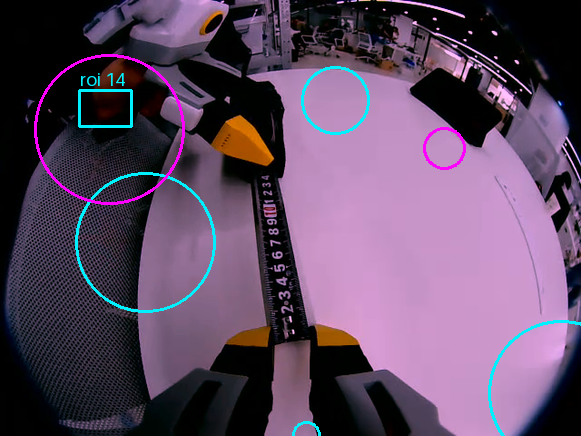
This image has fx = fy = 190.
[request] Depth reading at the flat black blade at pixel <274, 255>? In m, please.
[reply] The camera is 0.125 m from the flat black blade at pixel <274, 255>.
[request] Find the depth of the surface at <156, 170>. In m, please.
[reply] Estimated at 0.221 m.
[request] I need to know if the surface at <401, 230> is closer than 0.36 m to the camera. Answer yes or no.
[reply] Yes.
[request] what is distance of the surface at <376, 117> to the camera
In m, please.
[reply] It's roughly 0.227 m from the lens.
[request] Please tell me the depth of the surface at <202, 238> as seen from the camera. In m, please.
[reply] Estimated at 0.156 m.
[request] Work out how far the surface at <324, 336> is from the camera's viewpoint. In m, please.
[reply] Approximately 0.089 m.
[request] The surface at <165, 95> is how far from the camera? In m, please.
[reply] Around 0.098 m.
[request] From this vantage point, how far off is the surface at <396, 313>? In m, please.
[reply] About 0.122 m from the camera.
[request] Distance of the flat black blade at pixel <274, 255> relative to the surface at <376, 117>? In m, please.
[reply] They're about 0.246 m apart.
